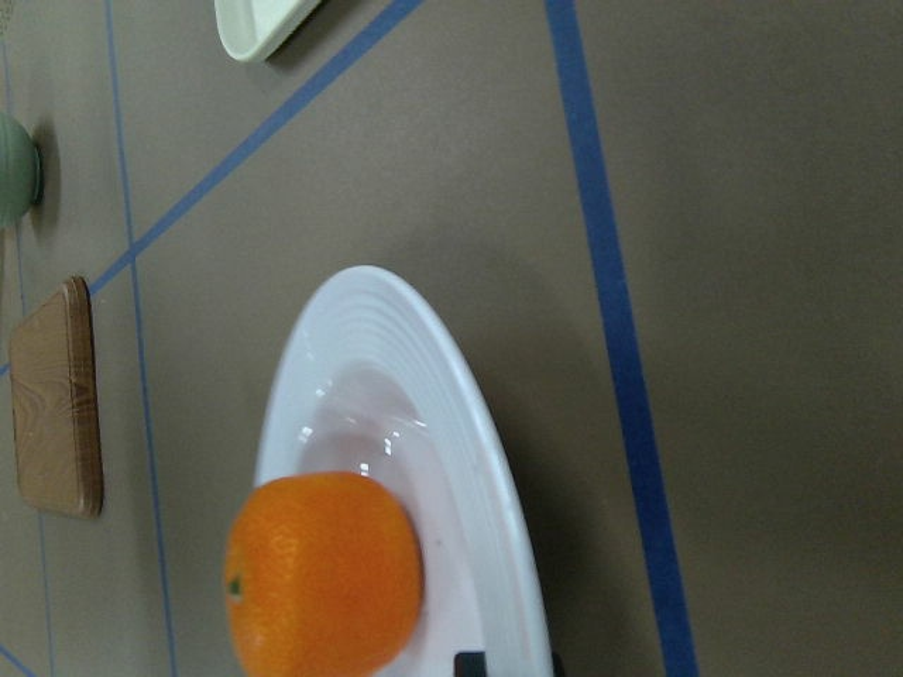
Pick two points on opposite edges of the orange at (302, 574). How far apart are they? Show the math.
Real size ≈ 5.8 cm
Opposite edges: (225, 574), (421, 574)
Size in pixels = 421 - 225 = 196 px
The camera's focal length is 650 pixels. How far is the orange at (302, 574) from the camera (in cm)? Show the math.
Depth = focal length × real size / size in pixels = 650 × 5.8 / 196 = 19.2 cm
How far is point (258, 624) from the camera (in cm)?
17.9
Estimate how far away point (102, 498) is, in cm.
56.5
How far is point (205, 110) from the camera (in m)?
0.384
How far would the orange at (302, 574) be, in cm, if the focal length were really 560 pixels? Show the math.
Depth = focal length × real size / size in pixels = 560 × 5.8 / 196 = 16.6 cm
